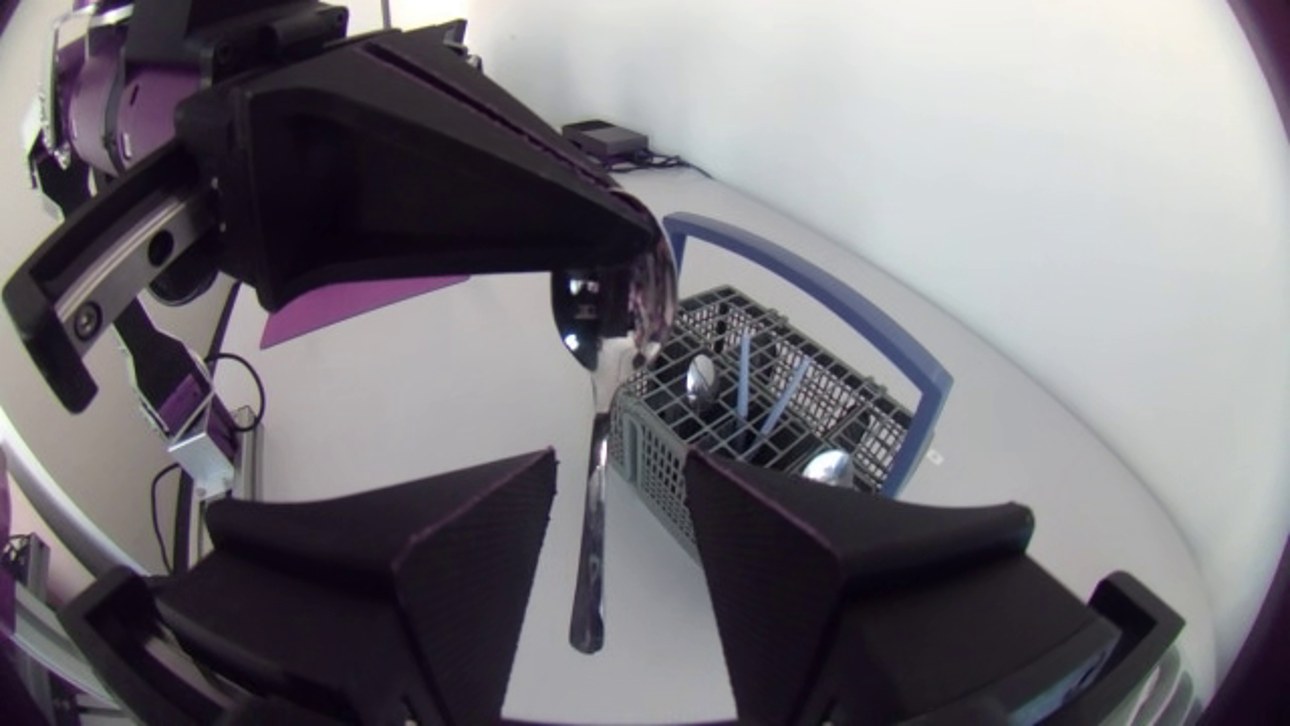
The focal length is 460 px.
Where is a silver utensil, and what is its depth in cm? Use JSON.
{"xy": [700, 376], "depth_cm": 27.1}
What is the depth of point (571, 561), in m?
0.320
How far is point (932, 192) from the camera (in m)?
0.536
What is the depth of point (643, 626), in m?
0.280
